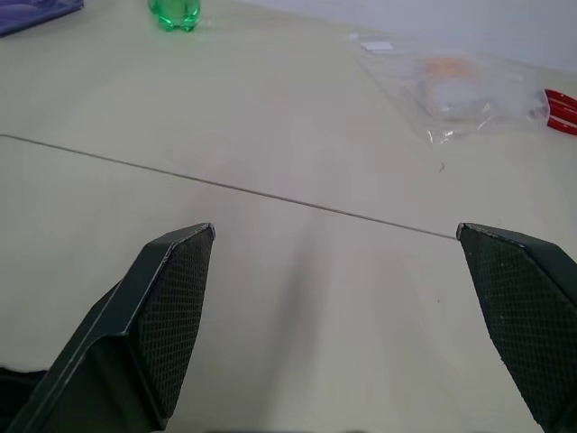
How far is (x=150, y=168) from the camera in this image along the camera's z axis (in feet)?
0.83

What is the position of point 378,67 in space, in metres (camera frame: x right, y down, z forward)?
(0.116, -0.183, 0.439)

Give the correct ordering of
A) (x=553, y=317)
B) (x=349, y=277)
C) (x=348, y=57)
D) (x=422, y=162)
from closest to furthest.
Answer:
(x=553, y=317) < (x=349, y=277) < (x=422, y=162) < (x=348, y=57)

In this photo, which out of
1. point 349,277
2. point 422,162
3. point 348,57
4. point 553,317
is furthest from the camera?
point 348,57

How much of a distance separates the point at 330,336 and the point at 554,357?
13.0 centimetres

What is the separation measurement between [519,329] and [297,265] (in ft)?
0.48

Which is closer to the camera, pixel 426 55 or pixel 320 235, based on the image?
pixel 320 235

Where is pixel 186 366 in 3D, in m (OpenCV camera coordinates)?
(-0.021, 0.033, 0.076)

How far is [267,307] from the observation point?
0.626ft

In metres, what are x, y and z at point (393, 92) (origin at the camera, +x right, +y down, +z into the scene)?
(0.122, -0.137, 0.398)

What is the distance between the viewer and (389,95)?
0.39 m

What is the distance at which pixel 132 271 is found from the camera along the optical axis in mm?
68

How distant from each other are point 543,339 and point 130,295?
3.02 inches

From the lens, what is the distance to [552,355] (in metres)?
0.06

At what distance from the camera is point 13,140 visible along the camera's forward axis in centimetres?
25.3

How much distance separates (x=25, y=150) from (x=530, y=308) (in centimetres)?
29.8

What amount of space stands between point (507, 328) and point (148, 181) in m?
0.22

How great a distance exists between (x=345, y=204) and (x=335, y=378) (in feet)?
0.42

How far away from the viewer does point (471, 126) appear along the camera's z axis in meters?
0.37

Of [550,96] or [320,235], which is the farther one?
[550,96]

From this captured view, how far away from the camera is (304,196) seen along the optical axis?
26.1 centimetres

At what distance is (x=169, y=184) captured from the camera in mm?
244
